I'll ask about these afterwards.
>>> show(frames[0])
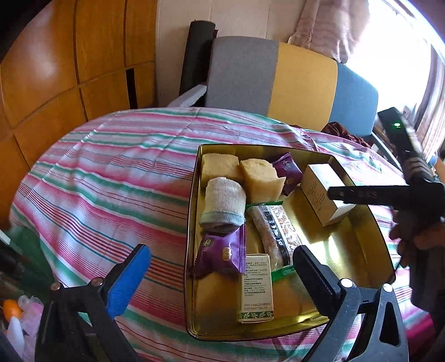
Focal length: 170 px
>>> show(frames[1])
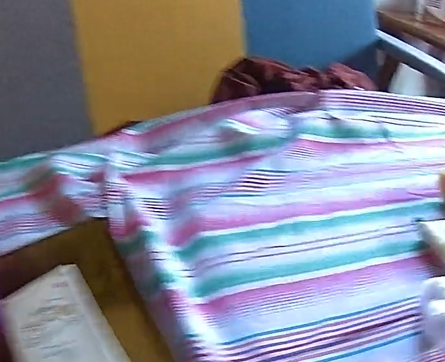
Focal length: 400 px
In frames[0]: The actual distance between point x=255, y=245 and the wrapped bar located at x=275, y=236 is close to 37 mm.
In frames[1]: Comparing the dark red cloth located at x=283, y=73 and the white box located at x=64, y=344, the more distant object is the dark red cloth.
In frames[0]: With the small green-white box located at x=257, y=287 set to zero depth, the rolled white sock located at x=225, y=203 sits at 62 mm.
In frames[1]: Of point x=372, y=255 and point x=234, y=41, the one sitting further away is point x=234, y=41.
